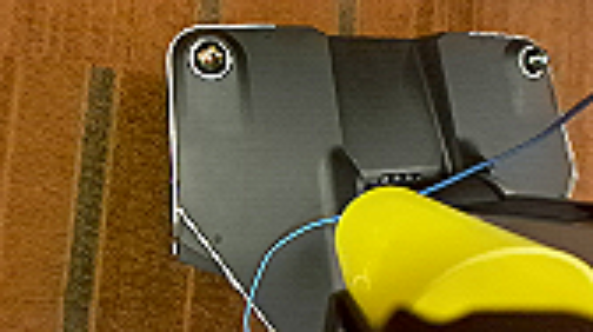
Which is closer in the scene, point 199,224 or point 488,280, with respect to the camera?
point 488,280

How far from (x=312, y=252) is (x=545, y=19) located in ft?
3.376

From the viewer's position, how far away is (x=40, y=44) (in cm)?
61.1

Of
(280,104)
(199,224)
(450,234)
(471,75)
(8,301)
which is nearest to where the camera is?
(450,234)

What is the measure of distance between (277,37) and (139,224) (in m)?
0.456

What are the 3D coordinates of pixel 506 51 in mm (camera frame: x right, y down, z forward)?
(357, -195, 543)

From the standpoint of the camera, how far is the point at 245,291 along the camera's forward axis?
1.223 ft

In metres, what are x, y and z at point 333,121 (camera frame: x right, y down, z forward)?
(0.051, -0.061, 0.440)

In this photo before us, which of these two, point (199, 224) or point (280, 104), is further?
point (280, 104)

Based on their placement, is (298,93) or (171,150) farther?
(298,93)

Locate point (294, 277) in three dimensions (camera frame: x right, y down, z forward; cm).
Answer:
(-0.2, 13.4, 38.6)

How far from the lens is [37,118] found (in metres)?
0.605

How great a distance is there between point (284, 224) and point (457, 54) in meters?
0.396

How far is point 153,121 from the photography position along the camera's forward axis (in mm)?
650

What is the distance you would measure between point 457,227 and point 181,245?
313 mm

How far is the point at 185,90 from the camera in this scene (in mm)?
403

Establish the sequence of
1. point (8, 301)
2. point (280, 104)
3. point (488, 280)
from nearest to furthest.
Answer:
point (488, 280) < point (280, 104) < point (8, 301)

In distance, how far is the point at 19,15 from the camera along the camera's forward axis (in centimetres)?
60.4

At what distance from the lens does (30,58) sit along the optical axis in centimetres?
60.6

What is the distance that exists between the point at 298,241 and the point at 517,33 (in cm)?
92.5

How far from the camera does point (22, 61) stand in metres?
0.603

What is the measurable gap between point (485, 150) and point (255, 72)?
377 mm

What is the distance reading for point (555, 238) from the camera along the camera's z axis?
0.227m
